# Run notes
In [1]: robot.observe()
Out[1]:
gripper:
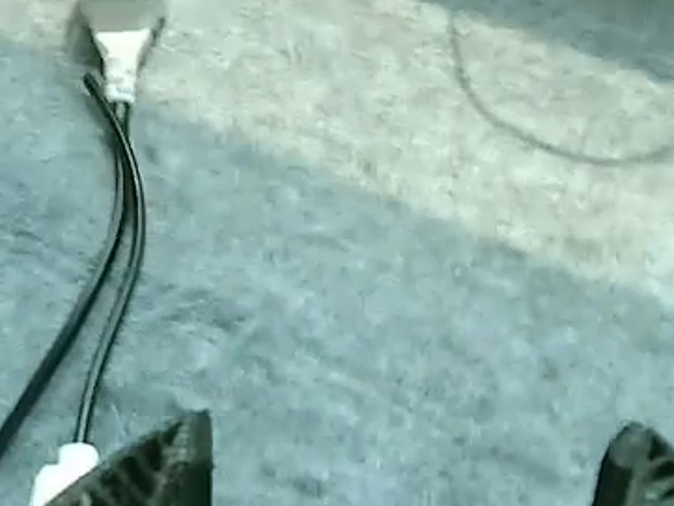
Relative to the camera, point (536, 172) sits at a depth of 281 millimetres.
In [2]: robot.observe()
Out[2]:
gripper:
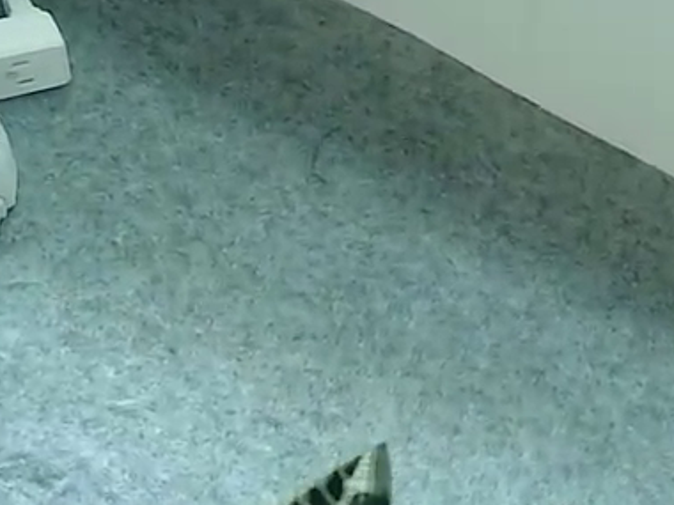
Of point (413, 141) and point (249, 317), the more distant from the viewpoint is point (413, 141).
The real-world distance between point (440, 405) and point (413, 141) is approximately 146 millimetres.
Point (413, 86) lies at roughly 448 millimetres from the camera.
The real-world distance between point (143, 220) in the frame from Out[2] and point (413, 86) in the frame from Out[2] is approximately 166 millimetres.
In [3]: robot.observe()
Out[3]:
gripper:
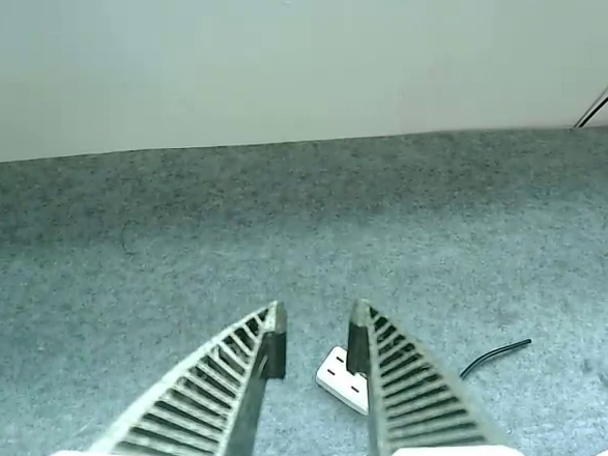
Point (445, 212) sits 458 millimetres from the camera.
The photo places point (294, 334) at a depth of 388 millimetres.
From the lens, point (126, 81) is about 410 millimetres away.
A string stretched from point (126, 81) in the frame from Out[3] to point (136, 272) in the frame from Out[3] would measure 164 millimetres.
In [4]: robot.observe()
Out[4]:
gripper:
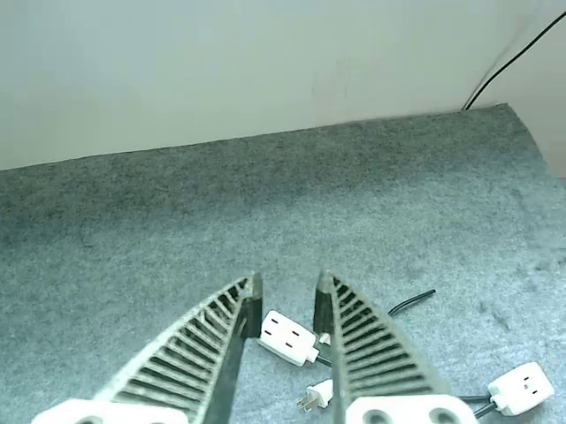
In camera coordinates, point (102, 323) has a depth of 368 millimetres.
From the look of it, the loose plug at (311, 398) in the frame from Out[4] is 343 millimetres from the camera.
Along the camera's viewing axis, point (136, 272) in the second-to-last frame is 411 millimetres out.
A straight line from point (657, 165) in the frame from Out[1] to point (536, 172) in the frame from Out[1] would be 40 millimetres long.
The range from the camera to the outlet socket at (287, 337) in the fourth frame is 354 millimetres.
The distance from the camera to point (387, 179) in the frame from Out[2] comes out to 416 millimetres.
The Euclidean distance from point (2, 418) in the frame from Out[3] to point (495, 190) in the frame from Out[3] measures 471 millimetres.
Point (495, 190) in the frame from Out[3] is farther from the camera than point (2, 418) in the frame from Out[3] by 126 millimetres.
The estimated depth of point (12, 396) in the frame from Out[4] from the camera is 332 millimetres.
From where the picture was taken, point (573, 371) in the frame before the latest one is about 386 millimetres away.
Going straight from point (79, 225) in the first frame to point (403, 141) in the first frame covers 109 millimetres.
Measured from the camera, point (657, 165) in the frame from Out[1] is 285 millimetres away.
